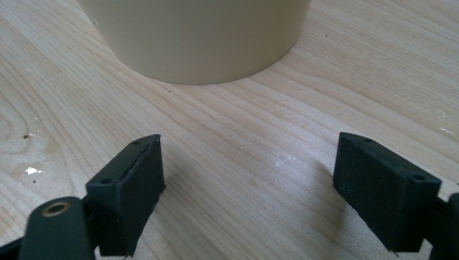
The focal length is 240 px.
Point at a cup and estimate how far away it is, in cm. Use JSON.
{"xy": [188, 41], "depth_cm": 10.4}
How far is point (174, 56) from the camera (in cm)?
11.3
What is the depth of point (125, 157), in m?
0.071
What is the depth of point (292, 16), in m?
0.118
